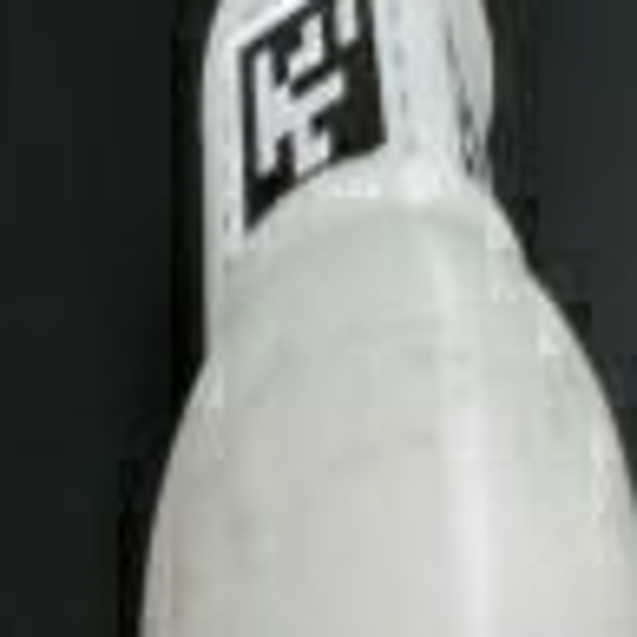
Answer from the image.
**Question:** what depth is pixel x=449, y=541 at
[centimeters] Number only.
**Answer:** 9.9

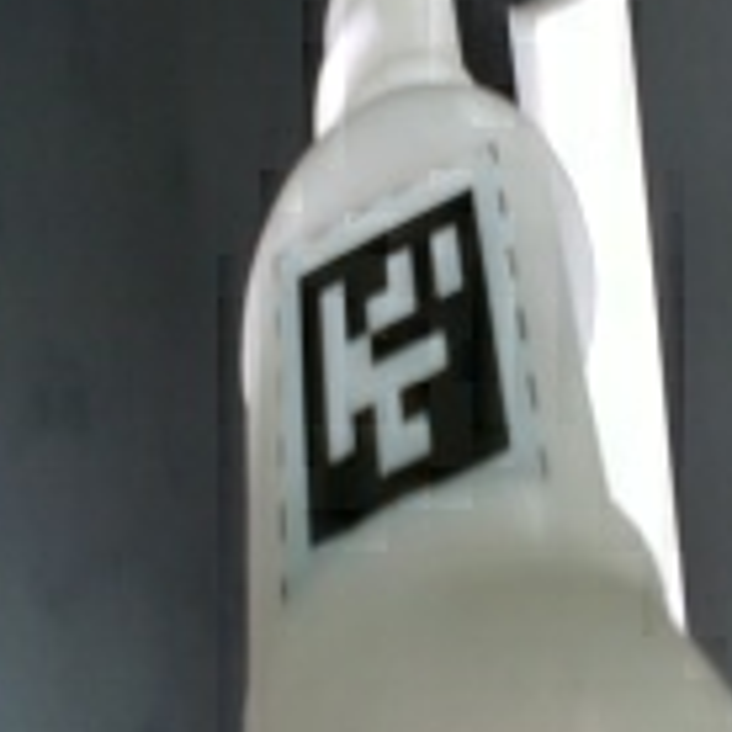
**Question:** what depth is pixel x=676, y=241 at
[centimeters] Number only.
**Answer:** 22.4

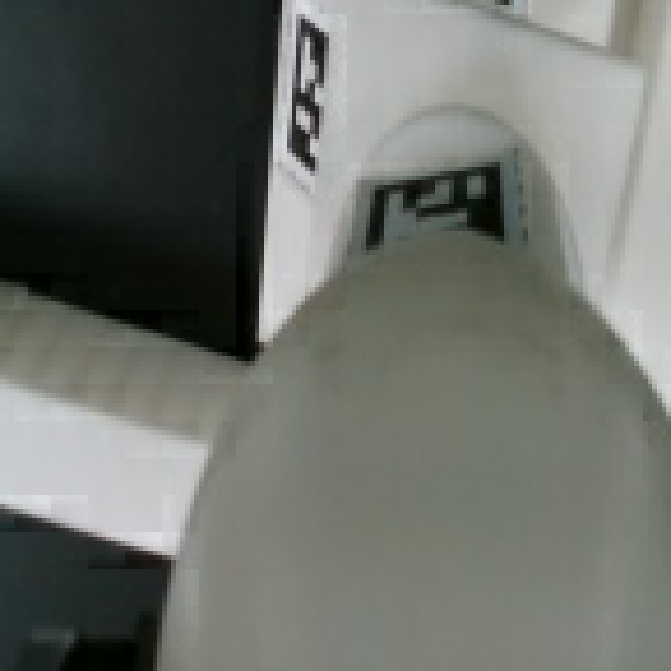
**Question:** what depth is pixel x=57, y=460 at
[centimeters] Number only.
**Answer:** 18.9

